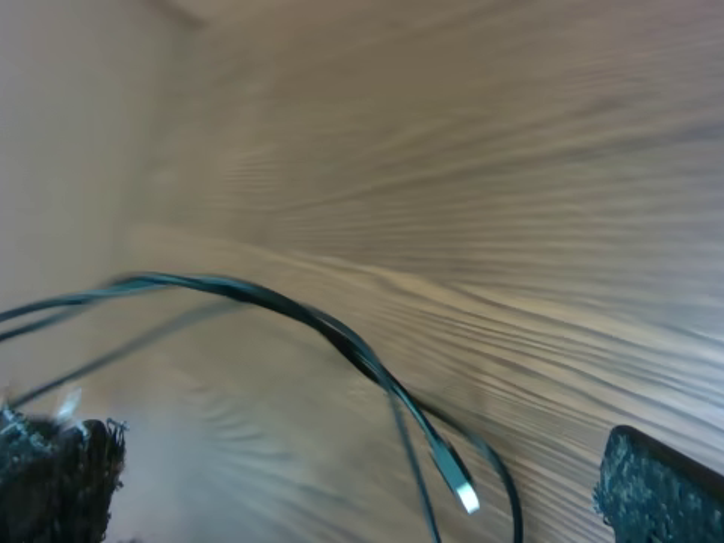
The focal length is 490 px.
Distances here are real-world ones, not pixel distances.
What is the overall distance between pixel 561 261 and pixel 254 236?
1.180 ft

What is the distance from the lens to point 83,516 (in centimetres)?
8.1

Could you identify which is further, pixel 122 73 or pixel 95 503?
pixel 122 73

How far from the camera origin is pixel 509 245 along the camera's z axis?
301 mm

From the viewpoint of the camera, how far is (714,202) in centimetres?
22.5

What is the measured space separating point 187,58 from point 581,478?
953 mm

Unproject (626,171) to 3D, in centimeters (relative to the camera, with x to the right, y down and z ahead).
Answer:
(14.2, -5.4, 25.9)

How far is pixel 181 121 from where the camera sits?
84.9 cm

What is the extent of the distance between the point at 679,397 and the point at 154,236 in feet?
2.491

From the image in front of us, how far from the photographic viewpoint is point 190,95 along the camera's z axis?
85.1 centimetres

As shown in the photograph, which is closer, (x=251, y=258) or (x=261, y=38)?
(x=251, y=258)

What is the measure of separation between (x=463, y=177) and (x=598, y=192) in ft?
0.319

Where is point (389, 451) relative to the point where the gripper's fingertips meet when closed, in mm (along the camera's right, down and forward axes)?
(18, 86, 233)

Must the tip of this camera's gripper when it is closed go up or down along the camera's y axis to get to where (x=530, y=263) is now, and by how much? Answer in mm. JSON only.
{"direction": "up", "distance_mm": 39}

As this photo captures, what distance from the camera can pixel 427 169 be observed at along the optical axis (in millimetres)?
370

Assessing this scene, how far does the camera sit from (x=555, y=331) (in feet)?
0.871

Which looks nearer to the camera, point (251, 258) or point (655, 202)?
point (655, 202)

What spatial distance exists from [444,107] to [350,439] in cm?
25.9

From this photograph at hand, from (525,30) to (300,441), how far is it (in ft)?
1.150

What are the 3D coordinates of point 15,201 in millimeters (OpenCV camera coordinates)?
(-578, -117, 816)

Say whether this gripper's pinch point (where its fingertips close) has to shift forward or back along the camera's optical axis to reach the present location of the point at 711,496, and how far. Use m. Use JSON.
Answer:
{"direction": "back", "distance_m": 0.030}

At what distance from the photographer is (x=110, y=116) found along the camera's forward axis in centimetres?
88.7

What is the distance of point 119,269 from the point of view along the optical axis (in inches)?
34.93

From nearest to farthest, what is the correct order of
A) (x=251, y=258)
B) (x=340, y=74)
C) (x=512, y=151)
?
(x=512, y=151) → (x=340, y=74) → (x=251, y=258)

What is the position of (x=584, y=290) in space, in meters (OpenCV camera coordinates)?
(0.119, 0.010, 0.260)

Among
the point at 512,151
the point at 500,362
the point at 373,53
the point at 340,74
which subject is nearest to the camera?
the point at 500,362

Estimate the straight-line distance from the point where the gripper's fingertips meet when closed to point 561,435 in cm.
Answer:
19.2
